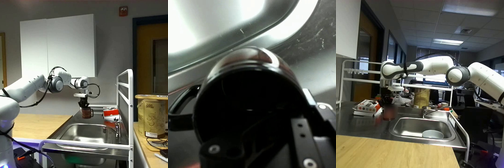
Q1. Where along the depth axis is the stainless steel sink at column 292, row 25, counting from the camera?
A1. 23.4 cm

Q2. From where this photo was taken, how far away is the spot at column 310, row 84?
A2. 27.1 cm

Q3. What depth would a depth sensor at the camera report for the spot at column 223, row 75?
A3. 11.9 cm

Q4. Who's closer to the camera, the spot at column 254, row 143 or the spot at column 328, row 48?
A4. The spot at column 254, row 143

